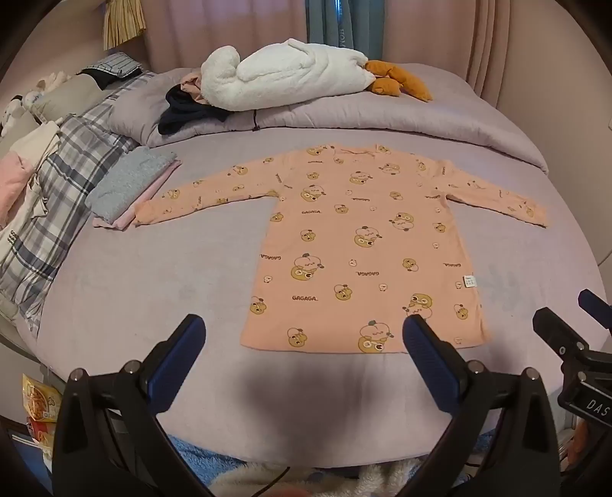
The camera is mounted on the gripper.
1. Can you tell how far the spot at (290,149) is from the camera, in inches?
around 21.5 inches
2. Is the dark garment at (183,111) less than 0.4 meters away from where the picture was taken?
no
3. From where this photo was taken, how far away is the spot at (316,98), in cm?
around 58.4 centimeters
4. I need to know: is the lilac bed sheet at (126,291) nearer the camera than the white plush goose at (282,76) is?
yes
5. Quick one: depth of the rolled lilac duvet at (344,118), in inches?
around 22.7 inches
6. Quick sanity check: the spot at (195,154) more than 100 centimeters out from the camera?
no
